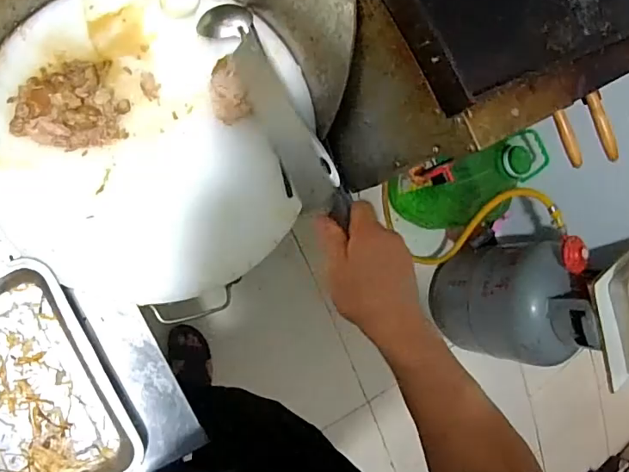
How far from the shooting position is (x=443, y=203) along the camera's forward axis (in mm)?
1499

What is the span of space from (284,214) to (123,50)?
11.21 inches

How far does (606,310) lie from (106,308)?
1.03 m

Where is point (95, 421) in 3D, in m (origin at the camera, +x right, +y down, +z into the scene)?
(-0.264, 0.229, 0.581)

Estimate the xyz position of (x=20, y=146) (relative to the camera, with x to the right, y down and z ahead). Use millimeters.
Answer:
(-337, -113, 546)

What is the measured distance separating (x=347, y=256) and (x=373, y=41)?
22.2cm

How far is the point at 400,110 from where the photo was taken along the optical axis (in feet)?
1.77

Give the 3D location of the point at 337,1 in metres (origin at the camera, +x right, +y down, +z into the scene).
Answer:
(0.036, -0.245, 0.520)

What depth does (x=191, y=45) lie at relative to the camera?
0.62m

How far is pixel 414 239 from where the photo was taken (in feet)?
5.59

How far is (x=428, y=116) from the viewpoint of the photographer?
1.652ft

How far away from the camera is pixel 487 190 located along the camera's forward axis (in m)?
1.35

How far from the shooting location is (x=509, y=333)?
1.30 m

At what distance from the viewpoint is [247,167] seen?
636 mm

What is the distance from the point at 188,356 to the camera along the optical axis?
1412mm
